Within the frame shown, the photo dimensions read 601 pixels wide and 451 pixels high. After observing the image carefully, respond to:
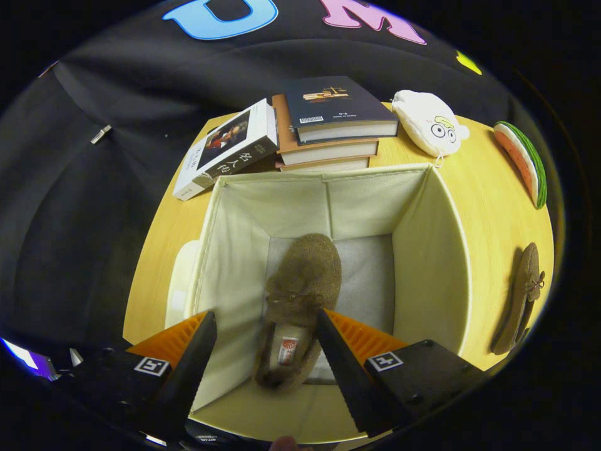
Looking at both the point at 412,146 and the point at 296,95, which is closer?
the point at 296,95

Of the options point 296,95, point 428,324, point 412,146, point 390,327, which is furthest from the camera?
point 412,146

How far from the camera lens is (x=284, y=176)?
166 mm

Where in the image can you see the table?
(493, 188)

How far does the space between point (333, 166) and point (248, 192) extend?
0.663 ft

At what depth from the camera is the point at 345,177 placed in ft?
0.533

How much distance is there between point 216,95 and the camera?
1.648 ft

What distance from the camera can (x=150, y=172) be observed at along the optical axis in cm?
65.6

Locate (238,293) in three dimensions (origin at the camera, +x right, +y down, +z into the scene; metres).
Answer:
(-0.060, 0.078, 0.187)

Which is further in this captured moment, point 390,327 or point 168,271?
point 168,271

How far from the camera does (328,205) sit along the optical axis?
0.674ft

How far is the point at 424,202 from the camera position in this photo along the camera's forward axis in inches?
6.53

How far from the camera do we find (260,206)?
21.1 cm

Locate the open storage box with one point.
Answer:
(430, 251)

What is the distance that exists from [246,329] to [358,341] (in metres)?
0.146

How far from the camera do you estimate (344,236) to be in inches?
11.19

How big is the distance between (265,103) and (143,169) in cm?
63.5

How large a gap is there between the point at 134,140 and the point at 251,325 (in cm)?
86.2

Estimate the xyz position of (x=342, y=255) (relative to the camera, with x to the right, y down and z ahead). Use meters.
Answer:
(0.060, 0.048, 0.286)
